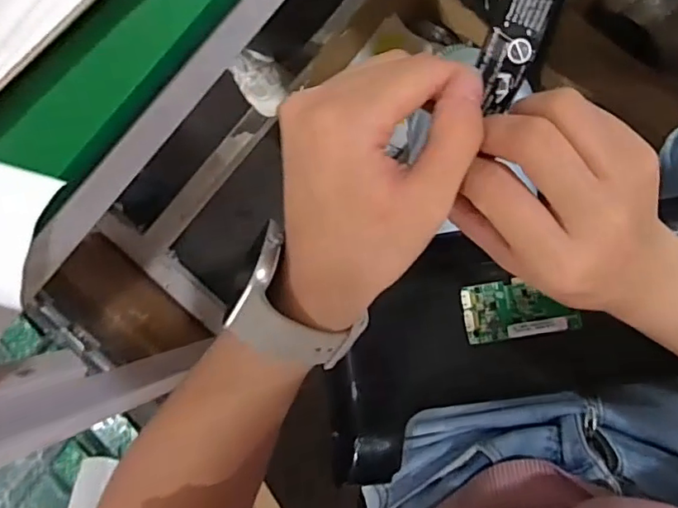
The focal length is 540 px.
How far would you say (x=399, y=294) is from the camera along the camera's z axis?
0.498 metres

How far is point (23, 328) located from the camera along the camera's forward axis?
0.901 metres

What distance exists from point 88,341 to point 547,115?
2.801 feet

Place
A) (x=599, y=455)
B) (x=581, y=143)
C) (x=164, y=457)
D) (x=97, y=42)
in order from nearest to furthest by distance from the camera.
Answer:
(x=581, y=143)
(x=164, y=457)
(x=97, y=42)
(x=599, y=455)

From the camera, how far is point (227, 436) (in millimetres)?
278

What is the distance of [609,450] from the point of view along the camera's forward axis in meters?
0.388

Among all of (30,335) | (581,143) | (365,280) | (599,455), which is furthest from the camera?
(30,335)

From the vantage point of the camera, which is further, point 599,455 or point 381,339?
point 381,339

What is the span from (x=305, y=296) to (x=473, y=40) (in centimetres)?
93.0

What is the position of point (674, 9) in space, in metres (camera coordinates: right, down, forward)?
(0.621, -0.450, 0.854)

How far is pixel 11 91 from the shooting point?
35.5 cm

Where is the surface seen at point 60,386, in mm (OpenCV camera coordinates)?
(-260, 122, 621)

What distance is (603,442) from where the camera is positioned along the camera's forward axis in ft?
1.286

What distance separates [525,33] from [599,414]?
32.5 centimetres

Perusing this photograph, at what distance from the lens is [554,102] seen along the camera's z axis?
0.590ft

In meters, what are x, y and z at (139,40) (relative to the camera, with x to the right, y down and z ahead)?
(-0.115, -0.129, 0.338)

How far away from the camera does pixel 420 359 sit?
49.7 cm

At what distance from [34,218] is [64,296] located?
66.3 centimetres

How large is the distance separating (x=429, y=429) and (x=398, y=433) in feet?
0.089

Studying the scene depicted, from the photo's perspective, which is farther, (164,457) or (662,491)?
(662,491)

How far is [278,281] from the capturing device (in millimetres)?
236

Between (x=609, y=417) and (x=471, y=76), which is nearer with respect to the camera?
(x=471, y=76)

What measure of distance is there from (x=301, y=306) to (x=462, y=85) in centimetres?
11.0
